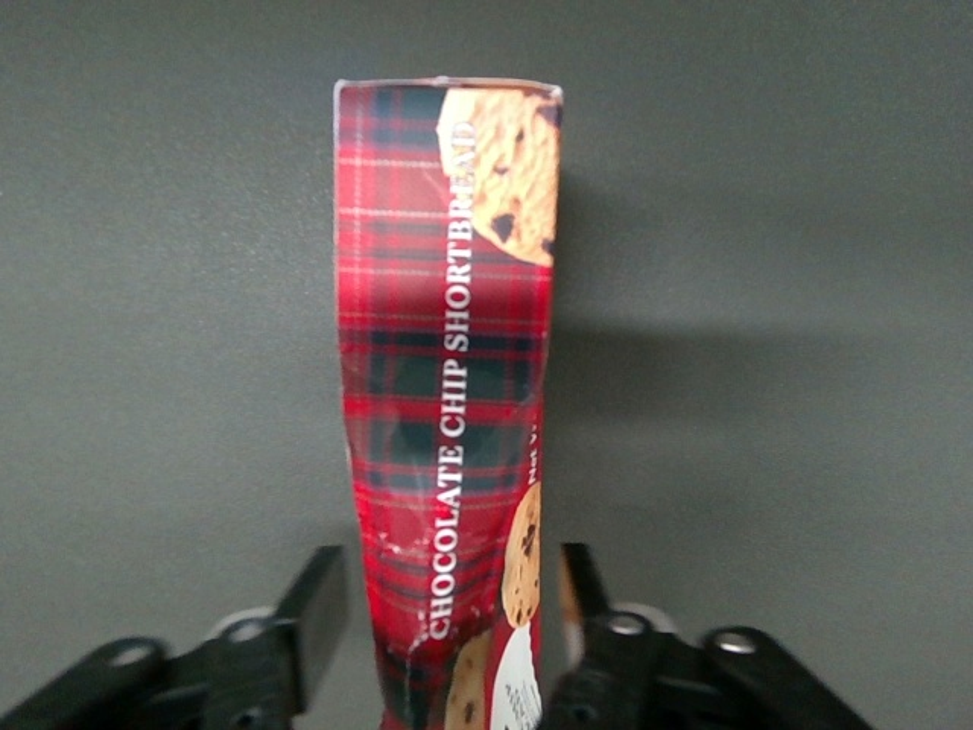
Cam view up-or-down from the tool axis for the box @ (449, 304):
Up.
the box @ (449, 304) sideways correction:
0.5 centimetres right.
